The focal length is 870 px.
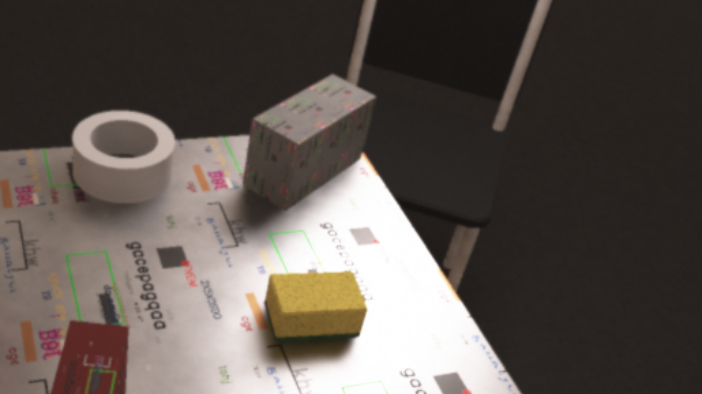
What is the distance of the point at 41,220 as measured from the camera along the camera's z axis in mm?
902

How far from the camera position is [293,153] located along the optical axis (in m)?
0.951

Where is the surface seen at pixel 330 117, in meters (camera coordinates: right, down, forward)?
(-0.024, -0.090, 0.997)

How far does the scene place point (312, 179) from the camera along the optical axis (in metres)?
1.016

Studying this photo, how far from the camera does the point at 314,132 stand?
96.6 centimetres

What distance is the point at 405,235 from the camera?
39.59 inches

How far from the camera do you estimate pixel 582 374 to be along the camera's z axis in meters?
2.226

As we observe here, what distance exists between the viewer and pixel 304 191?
1.014 meters

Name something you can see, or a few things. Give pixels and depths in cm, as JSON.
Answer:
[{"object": "sponge", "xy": [315, 306], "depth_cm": 82.6}, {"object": "box", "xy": [307, 141], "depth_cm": 95.5}]

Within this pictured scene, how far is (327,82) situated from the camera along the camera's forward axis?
1059 millimetres
